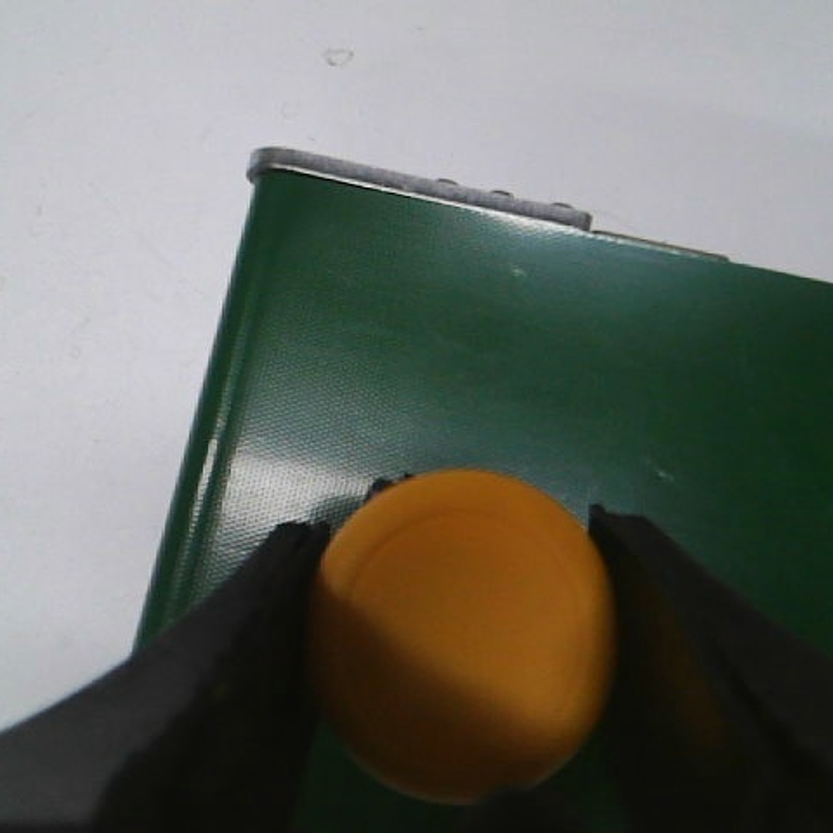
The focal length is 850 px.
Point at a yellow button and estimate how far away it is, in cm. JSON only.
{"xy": [462, 620], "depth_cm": 10.5}
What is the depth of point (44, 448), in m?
0.25
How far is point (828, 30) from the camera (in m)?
0.29
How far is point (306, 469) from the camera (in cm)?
18.4
